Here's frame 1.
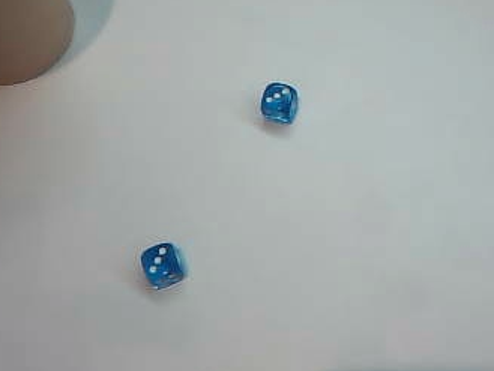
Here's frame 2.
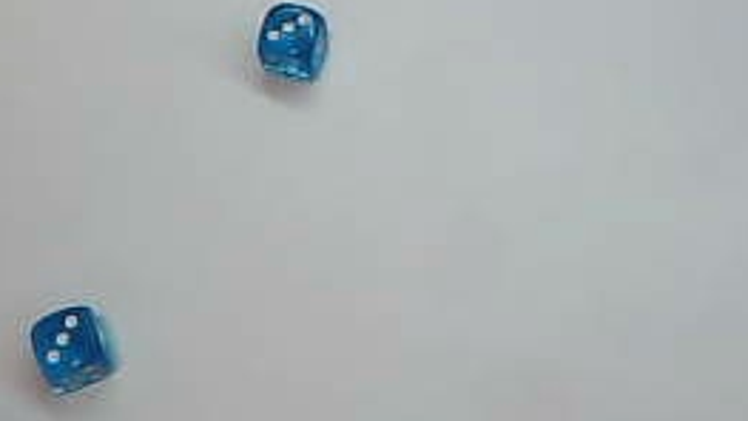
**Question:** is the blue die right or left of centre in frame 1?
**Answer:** left

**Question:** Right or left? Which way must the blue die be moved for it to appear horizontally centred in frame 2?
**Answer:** right

